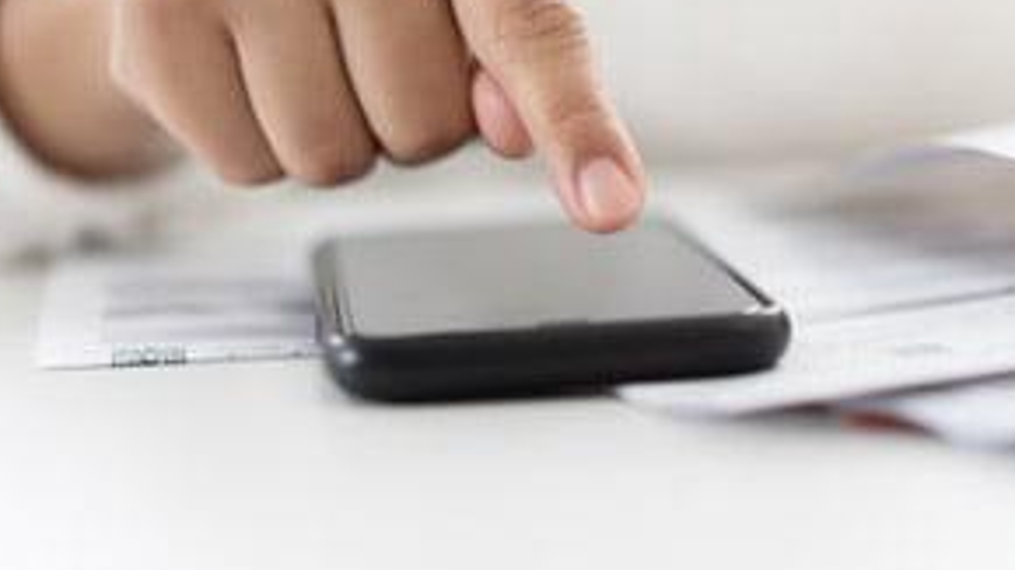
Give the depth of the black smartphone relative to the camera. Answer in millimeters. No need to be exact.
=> 531 mm
